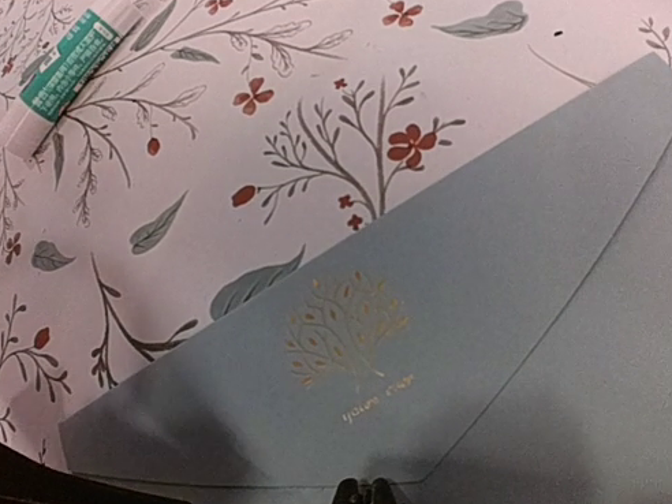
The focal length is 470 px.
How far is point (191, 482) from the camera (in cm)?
11.0
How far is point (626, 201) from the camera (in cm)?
9.5
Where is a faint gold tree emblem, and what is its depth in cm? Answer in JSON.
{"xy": [348, 314], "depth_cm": 11.0}
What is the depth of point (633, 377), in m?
0.09
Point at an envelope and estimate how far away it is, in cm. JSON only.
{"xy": [549, 348], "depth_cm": 9.3}
